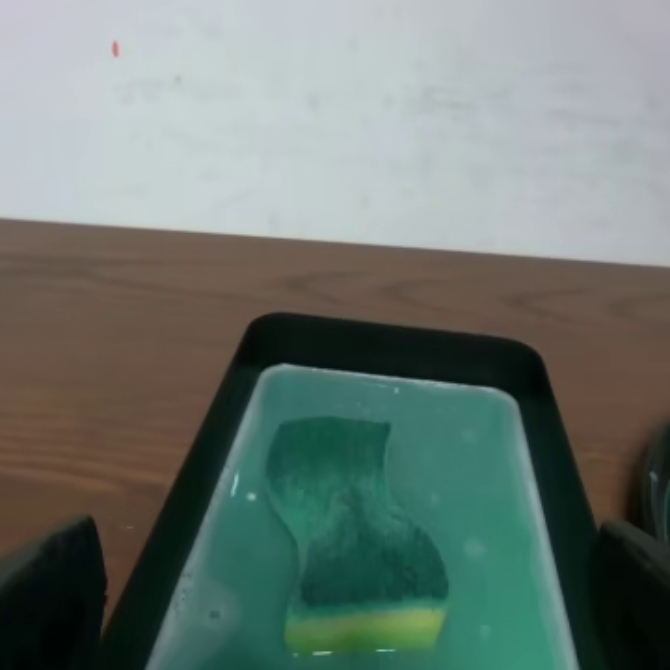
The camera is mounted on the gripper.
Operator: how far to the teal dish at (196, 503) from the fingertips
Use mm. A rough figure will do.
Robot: around 222 mm
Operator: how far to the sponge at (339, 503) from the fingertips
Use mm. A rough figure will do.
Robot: around 184 mm
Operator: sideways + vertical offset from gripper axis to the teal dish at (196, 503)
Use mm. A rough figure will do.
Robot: 74 mm left, then 134 mm down
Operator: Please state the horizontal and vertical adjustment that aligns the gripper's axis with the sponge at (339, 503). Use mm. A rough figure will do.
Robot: 3 mm left, then 116 mm down
